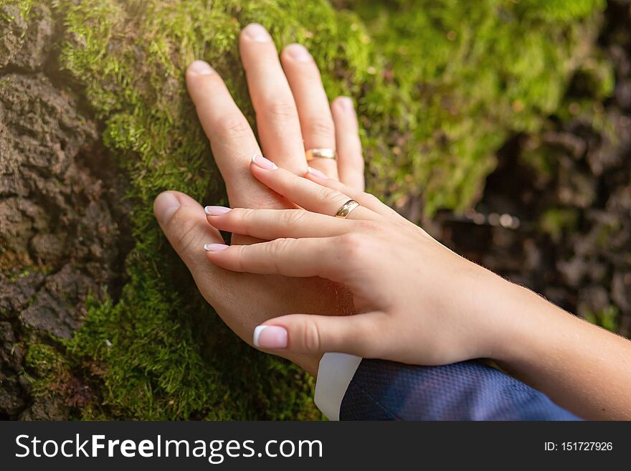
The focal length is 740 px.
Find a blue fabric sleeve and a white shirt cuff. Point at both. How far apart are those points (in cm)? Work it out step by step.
Blue fabric sleeve: pixel (443, 396), depth: about 38.5 cm
White shirt cuff: pixel (334, 382), depth: about 41.9 cm
Gap across the image: about 5.5 cm
Depth gap = 41.9 - 38.5 = 3.4 cm
Total distance = sqrt(gap across the image^2 + depth gap^2) = sqrt(5.5^2 + 3.4^2) = 6.5 cm
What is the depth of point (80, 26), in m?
0.454
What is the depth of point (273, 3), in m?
0.519
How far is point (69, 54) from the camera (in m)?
0.453
